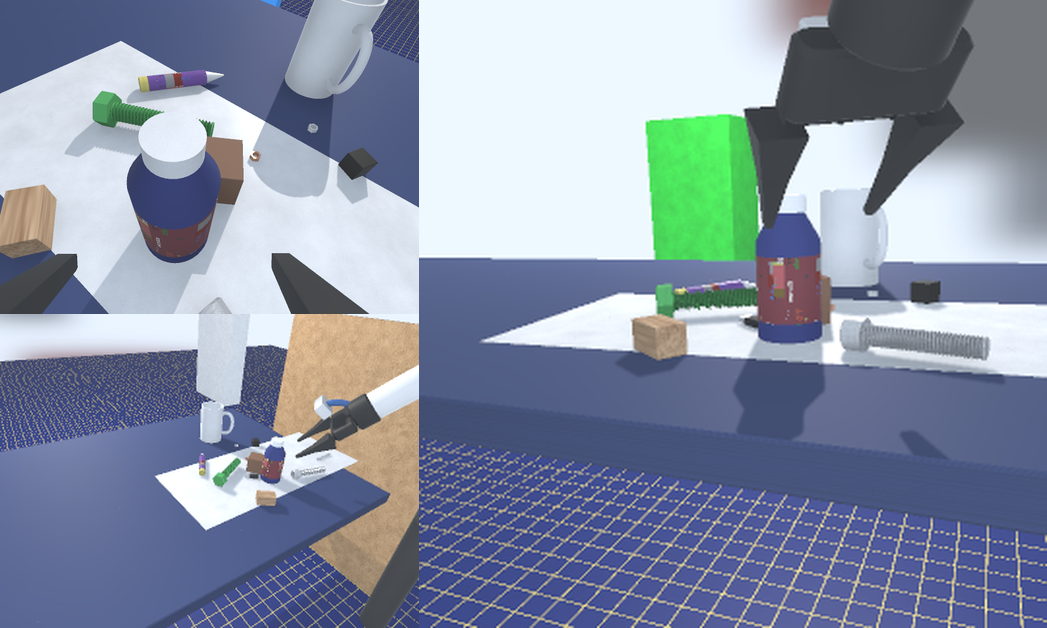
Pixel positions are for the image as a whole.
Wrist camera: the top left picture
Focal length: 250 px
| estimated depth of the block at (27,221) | 6.6 inches |
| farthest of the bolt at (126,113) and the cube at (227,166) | the bolt |
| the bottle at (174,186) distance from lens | 4.5 inches |
